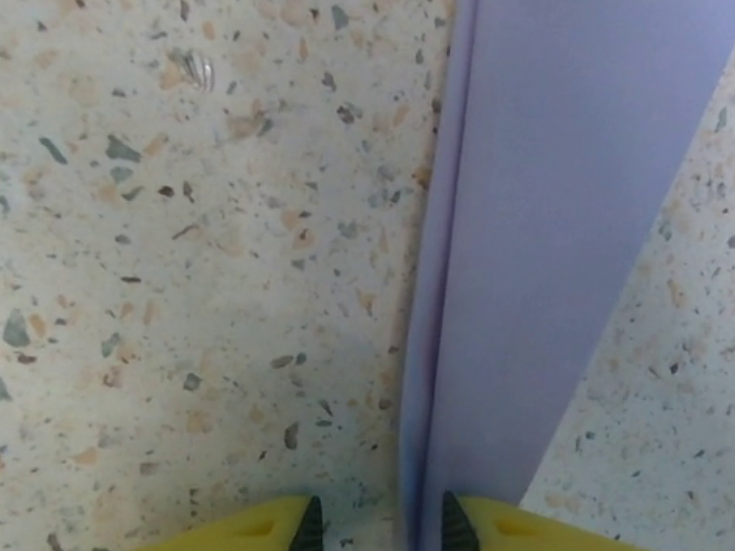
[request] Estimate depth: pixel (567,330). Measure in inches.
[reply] 4.1 in
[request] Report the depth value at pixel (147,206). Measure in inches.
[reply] 3.1 in
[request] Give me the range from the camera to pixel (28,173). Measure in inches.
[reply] 2.9 in
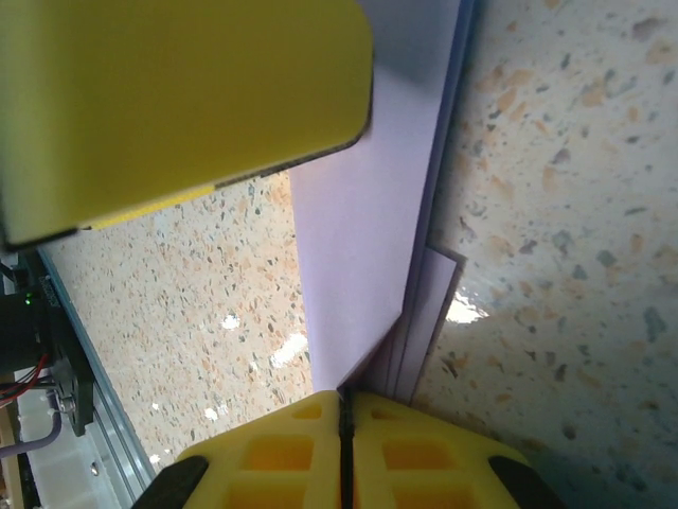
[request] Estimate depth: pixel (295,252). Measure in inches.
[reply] 4.1 in
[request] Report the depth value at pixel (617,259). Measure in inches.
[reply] 2.2 in
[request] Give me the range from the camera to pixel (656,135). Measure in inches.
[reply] 2.0 in
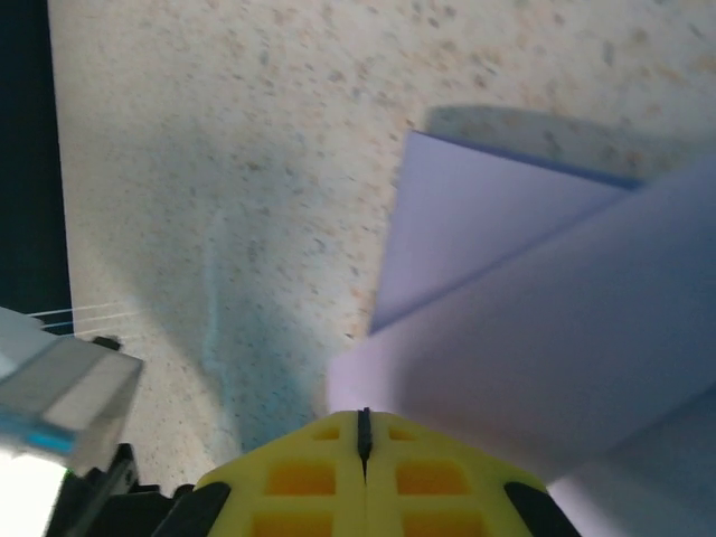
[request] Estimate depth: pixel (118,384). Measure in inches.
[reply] 4.5 in
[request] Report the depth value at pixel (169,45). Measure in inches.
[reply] 8.7 in
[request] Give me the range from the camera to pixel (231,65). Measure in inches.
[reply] 6.9 in
